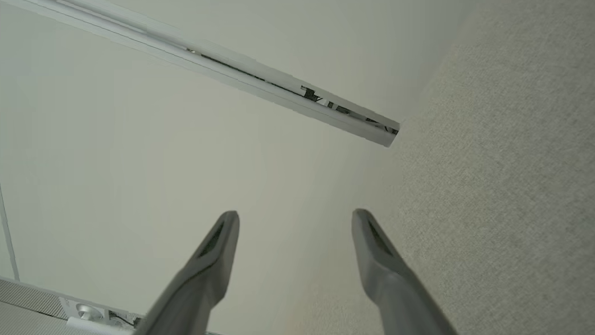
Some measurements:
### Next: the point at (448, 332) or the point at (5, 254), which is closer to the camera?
point at (448, 332)

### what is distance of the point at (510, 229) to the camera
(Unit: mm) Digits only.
184

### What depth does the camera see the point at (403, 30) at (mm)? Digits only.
605

